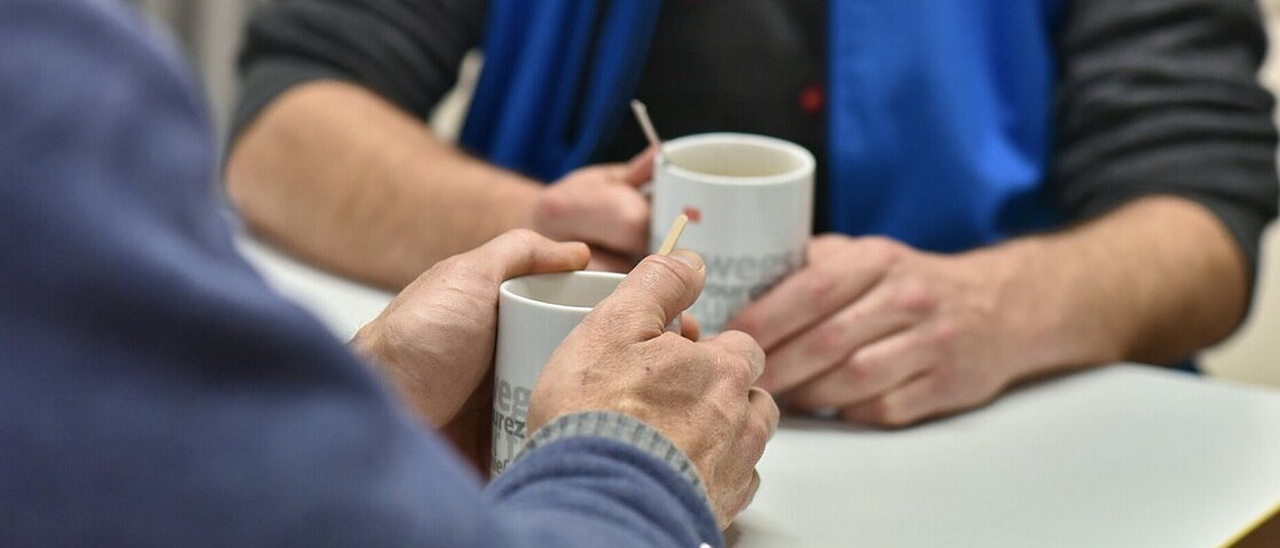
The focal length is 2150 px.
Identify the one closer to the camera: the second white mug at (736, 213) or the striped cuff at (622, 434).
The striped cuff.
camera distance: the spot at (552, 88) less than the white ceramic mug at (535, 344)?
No.
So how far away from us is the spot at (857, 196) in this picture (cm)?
152.7 cm.
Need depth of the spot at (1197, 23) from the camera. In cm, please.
152.6 cm.
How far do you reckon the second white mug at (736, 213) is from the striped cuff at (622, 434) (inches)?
11.9 in.
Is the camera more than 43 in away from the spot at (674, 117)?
Yes.
